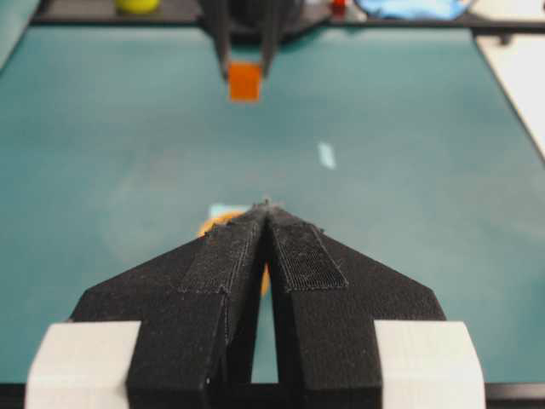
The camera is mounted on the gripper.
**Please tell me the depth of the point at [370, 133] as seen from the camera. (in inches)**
24.7 inches

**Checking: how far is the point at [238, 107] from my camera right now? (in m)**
0.666 meters

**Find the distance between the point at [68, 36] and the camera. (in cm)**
82.0 centimeters

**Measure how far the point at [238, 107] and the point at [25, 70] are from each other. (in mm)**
307 millimeters

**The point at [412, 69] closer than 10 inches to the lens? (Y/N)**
N

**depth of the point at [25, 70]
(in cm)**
73.5 centimeters

